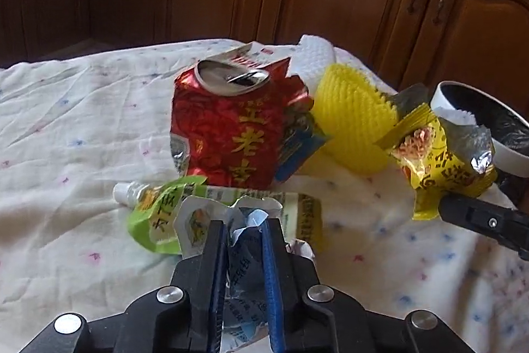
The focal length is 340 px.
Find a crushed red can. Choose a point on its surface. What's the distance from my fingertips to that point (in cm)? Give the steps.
Where the fingertips would meet: pixel (241, 230), depth ≈ 13.1 cm
Crushed red can: pixel (233, 131), depth ≈ 27.3 cm
Forward = object depth - fingertip depth = 27.3 - 13.1 = 14.2 cm
Right of the fingertips ≈ -0.7 cm
Down from the fingertips ≈ -4.3 cm
Distance = sqrt(forward^2 + right^2 + down^2) = sqrt(14.2^2 + (-0.7)^2 + (-4.3)^2) = 14.9 cm
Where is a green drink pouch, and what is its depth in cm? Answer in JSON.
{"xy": [157, 212], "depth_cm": 23.5}
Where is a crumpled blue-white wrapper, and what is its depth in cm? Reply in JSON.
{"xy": [244, 276], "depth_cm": 10.6}
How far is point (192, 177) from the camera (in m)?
0.287
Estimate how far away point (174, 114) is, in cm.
28.7
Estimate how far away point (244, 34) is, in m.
1.089
